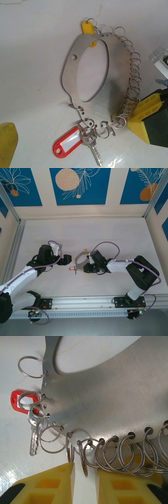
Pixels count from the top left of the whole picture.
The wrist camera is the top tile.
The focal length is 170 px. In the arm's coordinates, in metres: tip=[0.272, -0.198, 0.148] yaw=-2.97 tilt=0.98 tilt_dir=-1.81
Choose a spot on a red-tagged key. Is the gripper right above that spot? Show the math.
Red-tagged key: pixel (72, 144)
Going straight down, the gripper lands at: (42, 137)
Gap right in the picture ≈ 0.038 m
Gap up in the picture ≈ -0.009 m
Picture right, in the arm's axes = (cos(yaw), sin(yaw)) = (cos(-2.97), sin(-2.97)) = (-0.985, -0.171)
Picture up, in the arm's axes = (-sin(yaw), cos(yaw)) = (0.171, -0.985)
Move = gap right × picture right + gap up × picture up = 0.038 × (-0.985, -0.171) + (-0.009) × (0.171, -0.985) = (-0.039, 0.002) m
Target = tip + move = (0.272, -0.198) + (-0.039, 0.002) = (0.233, -0.196) m
Distance to move = √((-0.039)² + 0.002²) = 0.039 m
Lined up (within 0.02 m)? 0.039 ≥ 0.02, so no
